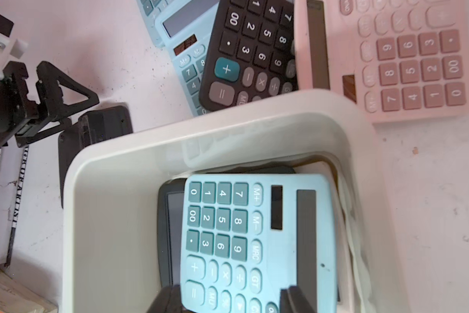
<question>If the arm picks up objects in order from the right of the image to the left, which does it grab first, the pink calculator near <396, 49> or the blue calculator near <249, 237>?</question>
<answer>the pink calculator</answer>
<question>Would the horizontal pixel coordinate of the centre be smaller than that of the pink calculator near <396, 49>?</question>
<answer>yes</answer>
<question>If this picture were rotated 90 degrees counterclockwise, which of the pink calculator near <396, 49> or the blue calculator near <249, 237> would be further left?</question>
<answer>the pink calculator</answer>
